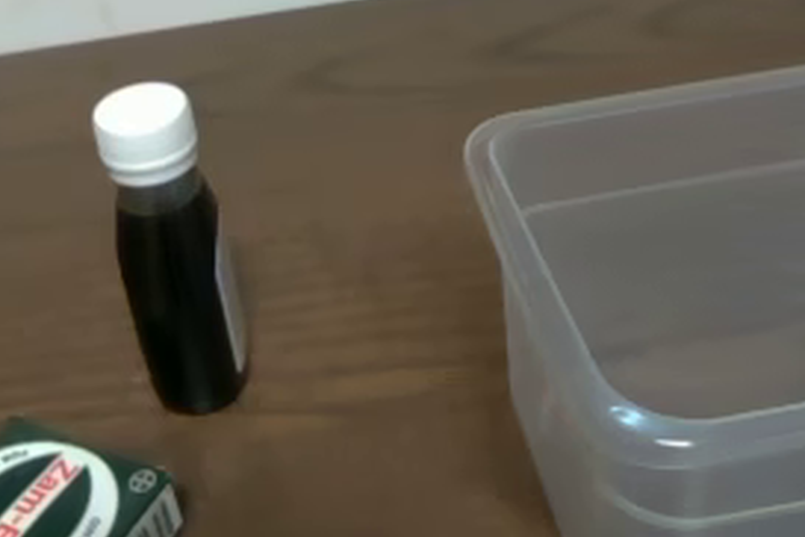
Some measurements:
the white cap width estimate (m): 0.030
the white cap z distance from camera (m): 0.298
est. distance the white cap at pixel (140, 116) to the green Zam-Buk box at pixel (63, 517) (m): 0.121
